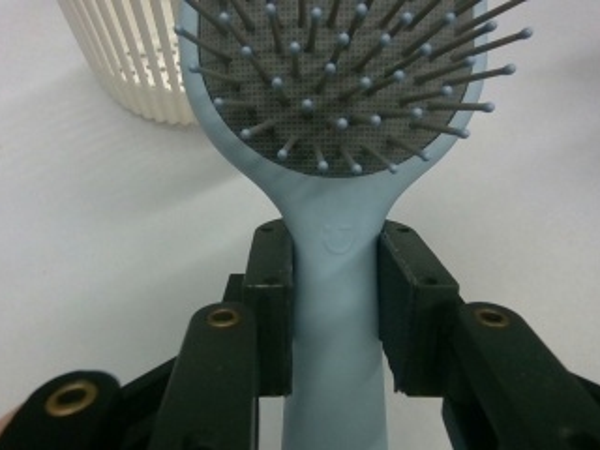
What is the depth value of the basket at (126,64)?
Close to 19.8 centimetres.
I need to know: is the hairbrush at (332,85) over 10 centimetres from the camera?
no
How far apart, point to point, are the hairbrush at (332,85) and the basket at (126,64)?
The distance is about 15.5 centimetres.
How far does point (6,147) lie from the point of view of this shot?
About 22.6 centimetres.
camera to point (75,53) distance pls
About 26.4 centimetres from the camera.
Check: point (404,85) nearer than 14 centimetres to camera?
yes
